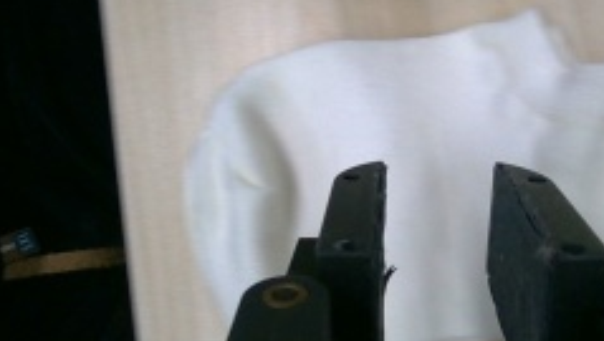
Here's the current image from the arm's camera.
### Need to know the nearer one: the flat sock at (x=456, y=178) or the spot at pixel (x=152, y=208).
Pretty sure it's the flat sock at (x=456, y=178).

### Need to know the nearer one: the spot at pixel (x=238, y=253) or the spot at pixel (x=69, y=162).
Pretty sure it's the spot at pixel (x=238, y=253).

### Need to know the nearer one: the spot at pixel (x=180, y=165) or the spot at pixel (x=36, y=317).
Pretty sure it's the spot at pixel (x=180, y=165).

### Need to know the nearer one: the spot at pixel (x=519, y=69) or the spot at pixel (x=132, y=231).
Pretty sure it's the spot at pixel (x=519, y=69).

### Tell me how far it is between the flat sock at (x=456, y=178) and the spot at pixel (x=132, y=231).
I'd say 10.1 cm.

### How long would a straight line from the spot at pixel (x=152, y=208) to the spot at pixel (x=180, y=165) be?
Somewhere around 1.6 cm.

